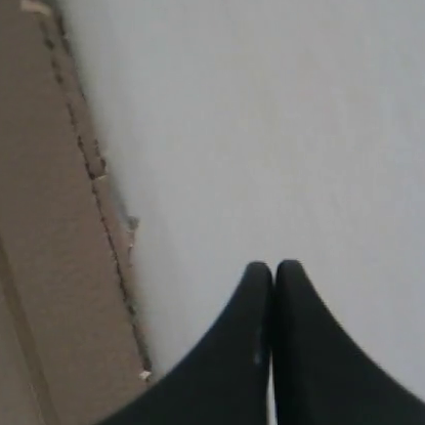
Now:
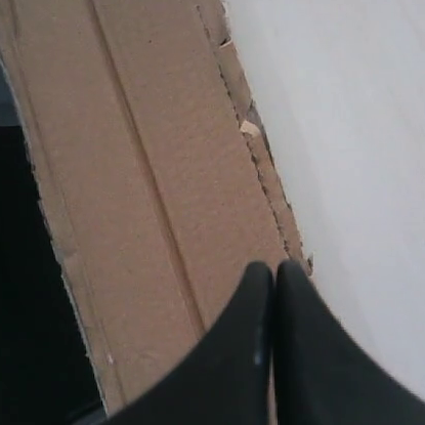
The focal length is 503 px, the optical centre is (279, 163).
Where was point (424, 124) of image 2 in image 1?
[252, 26]
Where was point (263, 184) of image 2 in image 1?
[61, 70]
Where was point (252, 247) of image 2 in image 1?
[43, 137]
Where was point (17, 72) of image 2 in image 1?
out of view
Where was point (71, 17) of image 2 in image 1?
out of view
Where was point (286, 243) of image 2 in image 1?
[82, 138]
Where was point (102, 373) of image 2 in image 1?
out of view
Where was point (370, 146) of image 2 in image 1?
[188, 43]
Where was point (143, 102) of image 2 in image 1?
out of view
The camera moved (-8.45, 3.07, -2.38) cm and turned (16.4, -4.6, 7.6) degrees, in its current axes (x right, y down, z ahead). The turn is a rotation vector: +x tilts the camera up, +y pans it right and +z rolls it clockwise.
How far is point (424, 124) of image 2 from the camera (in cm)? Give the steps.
Same point in image 1: (252, 26)
Lens distortion: small
Corrected for the turn = (252, 26) rotated by (-16.4, 4.6, -7.6) degrees = (285, 175)
Disparity in x = 285 - 424 = -139 px
Pixels from centre = 285 - 279 = 6 px
Depth = (focal length * move right - pixels from centre * move ahead) / disparity = (503 * (-8.45) - 6 * (-2.38)) / (-139) = (-4250.35 - (-14.28)) / (-139) = -4236.07 / (-139) = 30.5 cm
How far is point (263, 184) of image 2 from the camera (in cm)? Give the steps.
Same point in image 1: (61, 70)
Lens distortion: small
Corrected for the turn = (61, 70) rotated by (-16.4, 4.6, -7.6) degrees = (108, 242)
Disparity in x = 108 - 263 = -155 px
Pixels from centre = 108 - 279 = -171 px
Depth = (focal length * move right - pixels from centre * move ahead) / disparity = (503 * (-8.45) - (-171) * (-2.38)) / (-155) = (-4250.35 - 406.98) / (-155) = -4657.33 / (-155) = 30.0 cm
